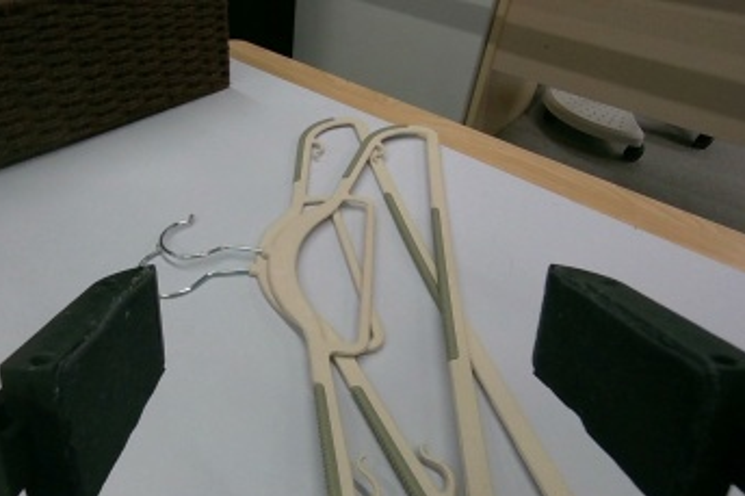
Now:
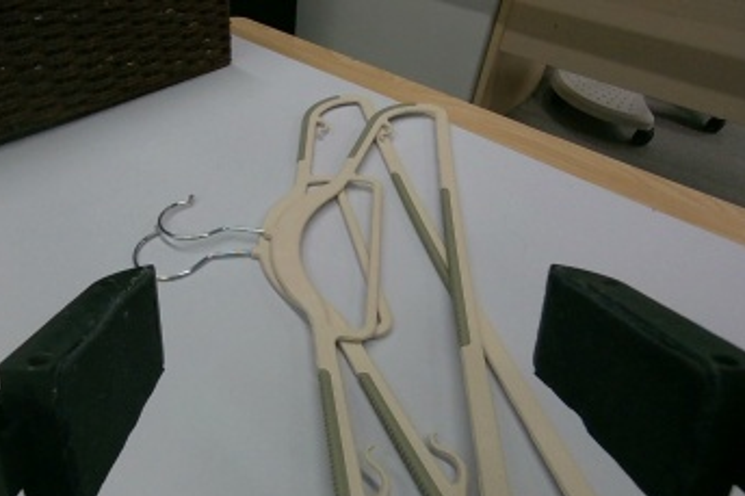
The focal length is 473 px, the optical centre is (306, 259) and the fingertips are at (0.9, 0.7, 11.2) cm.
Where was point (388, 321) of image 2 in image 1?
[380, 337]
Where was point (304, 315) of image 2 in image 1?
[299, 330]
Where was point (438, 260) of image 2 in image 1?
[428, 278]
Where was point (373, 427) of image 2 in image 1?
[366, 439]
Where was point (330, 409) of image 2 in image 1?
[324, 421]
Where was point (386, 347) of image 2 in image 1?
[378, 362]
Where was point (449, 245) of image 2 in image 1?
[439, 263]
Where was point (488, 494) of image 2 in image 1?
out of view
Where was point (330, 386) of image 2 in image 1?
[324, 399]
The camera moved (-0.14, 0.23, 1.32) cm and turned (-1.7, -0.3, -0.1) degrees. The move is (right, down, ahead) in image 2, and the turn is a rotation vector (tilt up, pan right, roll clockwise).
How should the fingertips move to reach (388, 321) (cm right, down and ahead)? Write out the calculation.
In image 1: (380, 337)
Lens distortion: small
Without the rotation = (380, 337) rotated by (1.7, 0.3, 0.1) degrees = (382, 323)
Parallax in x = 382 - 388 = -6 px, too small to triangulate
Depth ≈ 27.2 cm
Right of the camera = (x - centre x) × depth / focal length = (388 - 306) × 27.2 / 473 = 4.7 cm
Down from the camera = (y - centre y) × depth / focal length = (321 - 259) × 27.2 / 473 = 3.6 cm
Offset = (right, down, depth) - fingertips = (4.7, 3.6, 27.2) - (0.9, 0.7, 11.2) = (3.8, 2.9, 16.0) cm
If I closed now, would that point be between the fingertips? no
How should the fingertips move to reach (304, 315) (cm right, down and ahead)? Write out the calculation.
In image 1: (299, 330)
Lens distortion: small
Without the rotation = (299, 330) rotated by (1.7, 0.3, 0.1) degrees = (301, 316)
Parallax in x = 301 - 304 = -3 px, too small to triangulate
Depth ≈ 27.7 cm
Right of the camera = (x - centre x) × depth / focal length = (304 - 306) × 27.7 / 473 = -0.1 cm
Down from the camera = (y - centre y) × depth / focal length = (315 - 259) × 27.7 / 473 = 3.3 cm
Offset = (right, down, depth) - fingertips = (-0.1, 3.3, 27.7) - (0.9, 0.7, 11.2) = (-1.0, 2.6, 16.5) cm
If I closed now, would that point be between the fingertips? no
